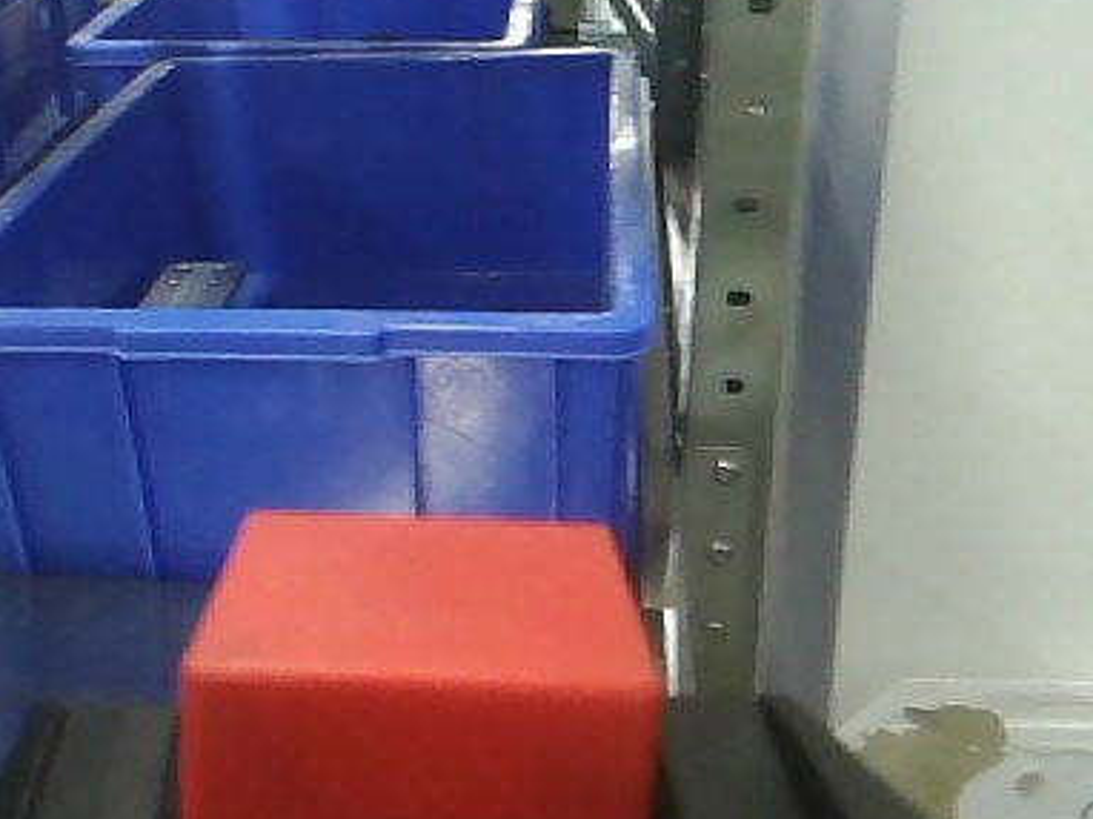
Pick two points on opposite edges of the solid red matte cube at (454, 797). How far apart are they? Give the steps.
True size ≈ 3.2 cm
Edges: (181, 782), (649, 809)
Size in pixels = √((649 − 181)² + (809 − 782)²) = 469 px
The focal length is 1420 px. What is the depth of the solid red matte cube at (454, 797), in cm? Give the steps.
Distance = focal length × true size / size in pixels = 1420 × 3.2 / 469 = 9.7 cm
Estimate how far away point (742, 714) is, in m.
0.102
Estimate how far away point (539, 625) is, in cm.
9.9
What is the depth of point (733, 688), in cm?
78.0
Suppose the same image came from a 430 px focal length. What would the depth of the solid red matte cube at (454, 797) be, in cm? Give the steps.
Distance = focal length × true size / size in pixels = 430 × 3.2 / 469 = 2.9 cm
